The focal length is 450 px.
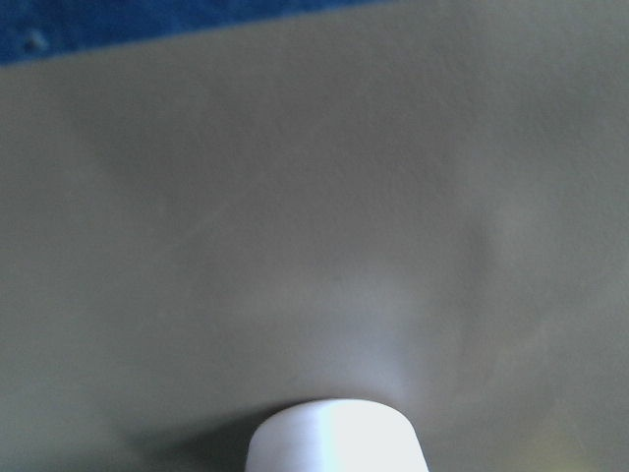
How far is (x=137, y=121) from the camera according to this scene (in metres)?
0.074

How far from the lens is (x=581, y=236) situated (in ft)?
0.332

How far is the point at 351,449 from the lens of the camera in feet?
0.435

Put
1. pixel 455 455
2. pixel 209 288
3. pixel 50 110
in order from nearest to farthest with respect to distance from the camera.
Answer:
pixel 50 110
pixel 209 288
pixel 455 455

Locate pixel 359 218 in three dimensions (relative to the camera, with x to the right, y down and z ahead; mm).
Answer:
(9, -3, 93)

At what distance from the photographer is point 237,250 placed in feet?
0.319

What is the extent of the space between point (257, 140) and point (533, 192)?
0.182 ft

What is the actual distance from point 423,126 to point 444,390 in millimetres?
104

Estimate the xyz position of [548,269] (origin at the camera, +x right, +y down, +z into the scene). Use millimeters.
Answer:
(56, 8, 109)

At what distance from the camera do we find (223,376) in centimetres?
13.4

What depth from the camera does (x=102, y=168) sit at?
8.0 centimetres

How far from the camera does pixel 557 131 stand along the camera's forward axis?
8.1 centimetres

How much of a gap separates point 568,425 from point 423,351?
3.71 inches

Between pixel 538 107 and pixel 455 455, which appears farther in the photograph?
pixel 455 455

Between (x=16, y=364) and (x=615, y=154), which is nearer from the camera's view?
(x=615, y=154)

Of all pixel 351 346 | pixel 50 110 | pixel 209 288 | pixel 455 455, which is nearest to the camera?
pixel 50 110

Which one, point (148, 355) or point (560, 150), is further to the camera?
point (148, 355)

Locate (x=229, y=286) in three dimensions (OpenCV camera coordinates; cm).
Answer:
(-2.0, 1.2, 10.6)

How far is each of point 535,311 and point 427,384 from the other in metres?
0.045

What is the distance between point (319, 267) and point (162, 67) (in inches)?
2.10

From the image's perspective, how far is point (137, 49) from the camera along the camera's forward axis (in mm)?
67

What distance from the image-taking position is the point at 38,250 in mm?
93
